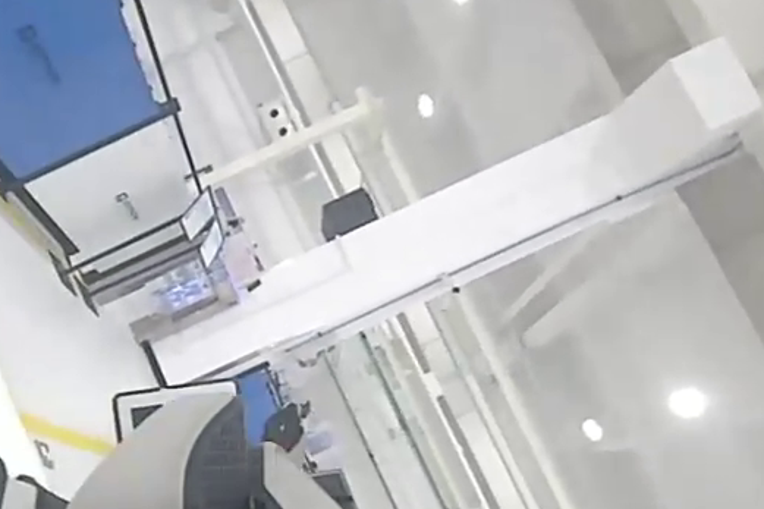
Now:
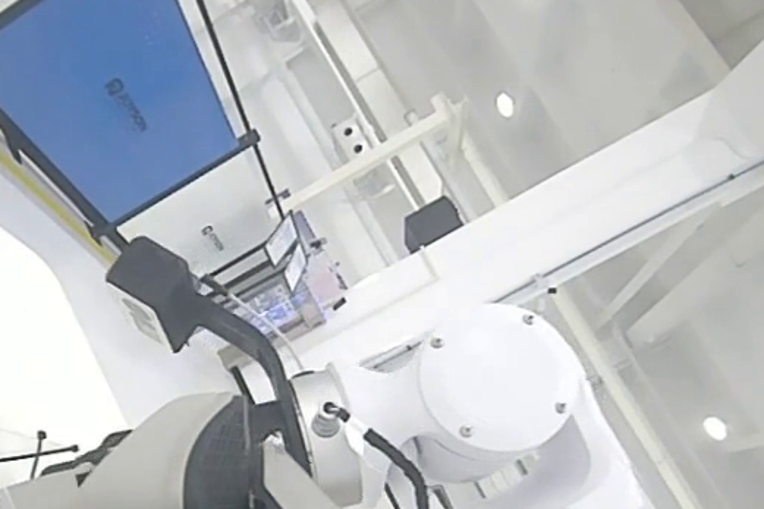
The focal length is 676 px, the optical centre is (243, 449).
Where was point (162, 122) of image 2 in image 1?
[77, 78]
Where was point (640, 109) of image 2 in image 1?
[541, 123]
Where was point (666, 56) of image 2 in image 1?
[572, 76]
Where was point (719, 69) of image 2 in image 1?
[616, 95]
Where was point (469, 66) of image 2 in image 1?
[394, 62]
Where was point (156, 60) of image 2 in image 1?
[74, 12]
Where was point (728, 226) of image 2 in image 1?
[609, 243]
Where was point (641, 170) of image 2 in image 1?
[536, 182]
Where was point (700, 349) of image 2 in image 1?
[577, 356]
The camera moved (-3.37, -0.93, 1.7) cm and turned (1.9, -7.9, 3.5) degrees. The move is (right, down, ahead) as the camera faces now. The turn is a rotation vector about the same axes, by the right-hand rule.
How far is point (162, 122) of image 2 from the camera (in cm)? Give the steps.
In image 1: (77, 78)
Lens distortion: small
With the camera's turn undone = (77, 78) rotated by (-1.9, 7.9, -3.5) degrees = (155, 123)
Parallax in x = 155 - 162 = -7 px, too small to triangulate
Depth ≈ 283.3 cm
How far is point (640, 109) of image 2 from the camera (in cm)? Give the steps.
In image 1: (541, 123)
Lens distortion: small
With the camera's turn undone = (541, 123) rotated by (-1.9, 7.9, -3.5) degrees = (632, 107)
Parallax in x = 632 - 640 = -8 px, too small to triangulate
Depth ≈ 332.3 cm
